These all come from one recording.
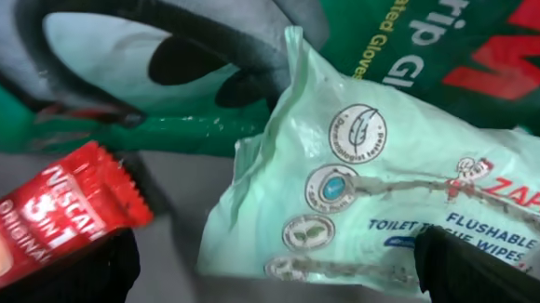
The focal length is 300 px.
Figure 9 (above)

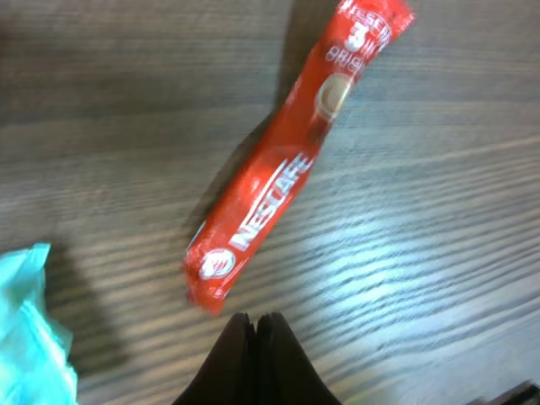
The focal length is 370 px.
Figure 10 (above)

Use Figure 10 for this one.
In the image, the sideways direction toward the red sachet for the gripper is right.
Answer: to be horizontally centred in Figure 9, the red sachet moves right.
